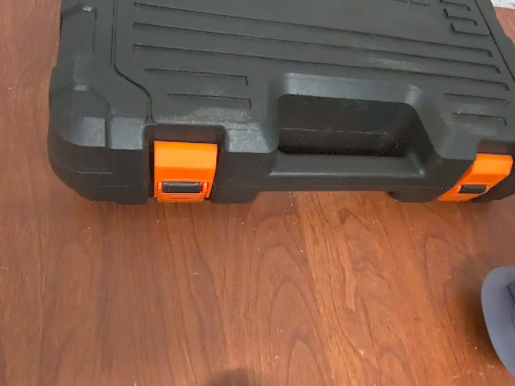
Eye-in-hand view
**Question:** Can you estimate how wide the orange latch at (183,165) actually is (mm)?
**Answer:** 35 mm

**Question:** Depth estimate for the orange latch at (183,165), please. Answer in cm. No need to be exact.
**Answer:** 24 cm

